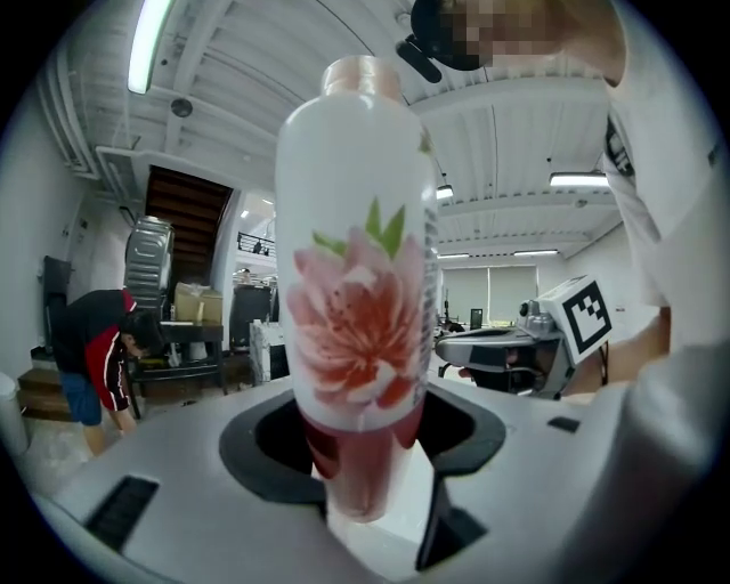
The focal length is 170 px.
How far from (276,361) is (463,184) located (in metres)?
3.773

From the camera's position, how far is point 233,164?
5.649 feet

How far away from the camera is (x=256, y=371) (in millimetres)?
1979

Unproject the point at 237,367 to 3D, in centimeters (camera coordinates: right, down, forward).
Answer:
(-172.3, 103.1, 191.9)

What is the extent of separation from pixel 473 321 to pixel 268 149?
729.1 centimetres

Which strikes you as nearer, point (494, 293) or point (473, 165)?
point (473, 165)

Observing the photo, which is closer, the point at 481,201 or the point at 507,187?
the point at 507,187

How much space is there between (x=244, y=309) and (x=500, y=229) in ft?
19.155

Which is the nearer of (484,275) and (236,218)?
(236,218)

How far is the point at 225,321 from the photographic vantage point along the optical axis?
2136 mm

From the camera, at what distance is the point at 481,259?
5.726 metres

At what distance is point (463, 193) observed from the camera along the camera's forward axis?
8.239ft

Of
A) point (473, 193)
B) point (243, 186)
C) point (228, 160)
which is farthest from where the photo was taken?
point (473, 193)

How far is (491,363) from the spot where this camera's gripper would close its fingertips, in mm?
141

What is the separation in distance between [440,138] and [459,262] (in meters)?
5.491

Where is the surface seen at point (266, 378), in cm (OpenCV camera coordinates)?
(-123.9, 108.4, 186.5)

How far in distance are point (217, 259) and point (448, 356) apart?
3.643m

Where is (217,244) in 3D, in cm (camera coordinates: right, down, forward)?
(-278.0, -88.9, 261.0)

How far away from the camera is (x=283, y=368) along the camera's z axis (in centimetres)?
209.4

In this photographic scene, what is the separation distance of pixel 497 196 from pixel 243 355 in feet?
16.309

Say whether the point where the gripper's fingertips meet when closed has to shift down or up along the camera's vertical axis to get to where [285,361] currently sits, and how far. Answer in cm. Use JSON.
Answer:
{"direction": "down", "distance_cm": 88.4}

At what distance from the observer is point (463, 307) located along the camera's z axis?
613.3cm

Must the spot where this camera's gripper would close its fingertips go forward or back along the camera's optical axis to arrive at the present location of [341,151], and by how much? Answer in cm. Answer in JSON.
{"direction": "back", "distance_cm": 6.8}

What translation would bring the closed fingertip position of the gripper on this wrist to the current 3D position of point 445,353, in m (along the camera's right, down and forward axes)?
(0.080, 0.014, 0.065)

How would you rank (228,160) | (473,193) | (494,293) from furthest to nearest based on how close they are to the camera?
(494,293) > (473,193) > (228,160)

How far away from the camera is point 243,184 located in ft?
6.421

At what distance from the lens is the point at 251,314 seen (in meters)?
2.458
